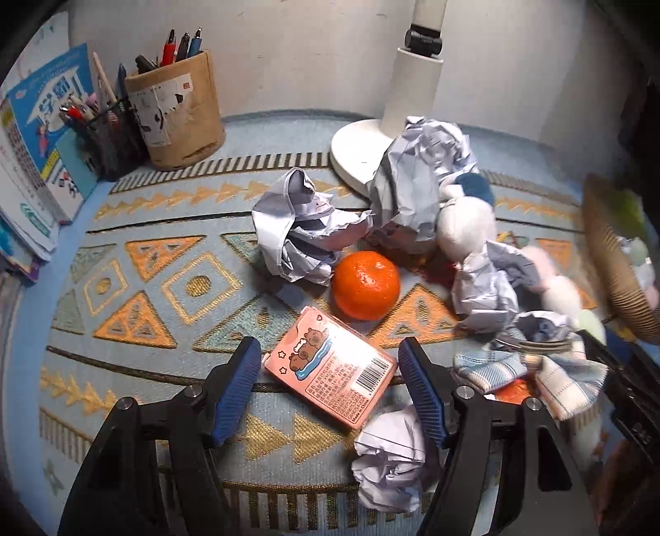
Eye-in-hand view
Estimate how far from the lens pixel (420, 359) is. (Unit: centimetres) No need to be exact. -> 9
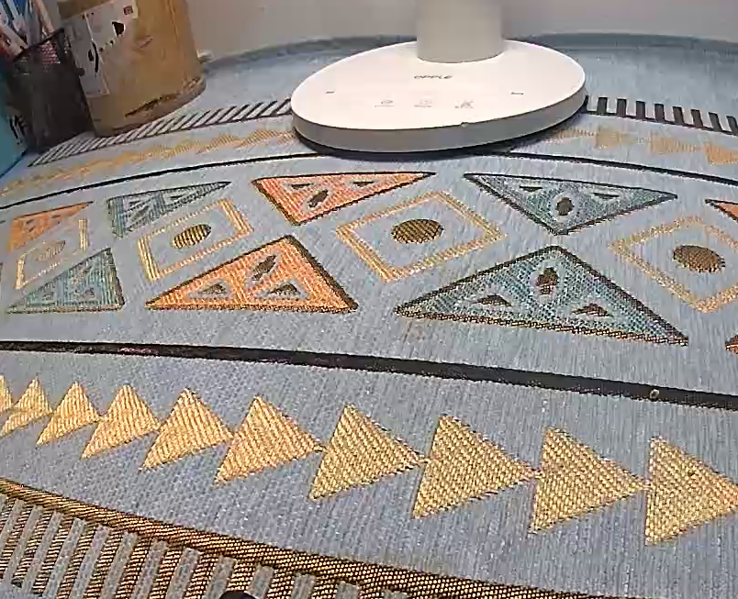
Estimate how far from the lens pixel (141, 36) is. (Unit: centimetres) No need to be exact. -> 35
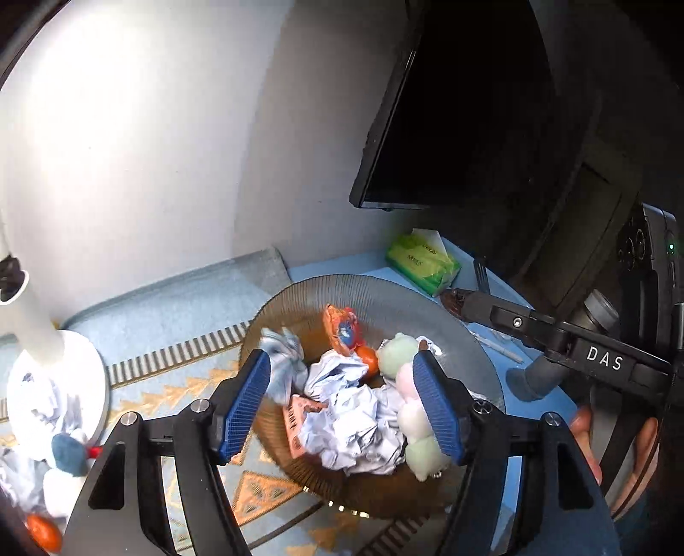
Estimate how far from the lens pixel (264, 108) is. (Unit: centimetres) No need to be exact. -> 23
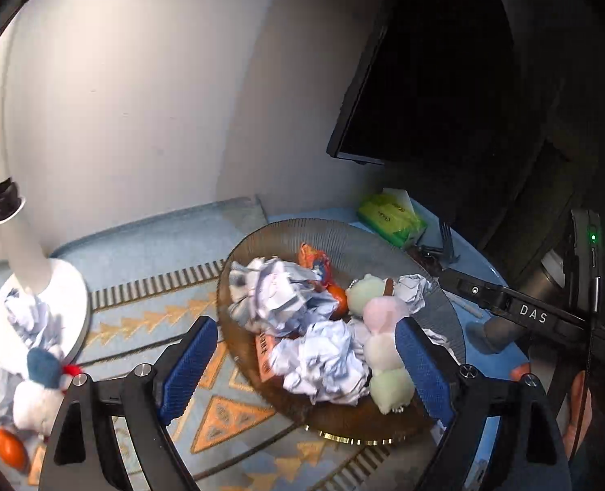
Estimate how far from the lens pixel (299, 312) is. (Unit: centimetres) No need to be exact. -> 19
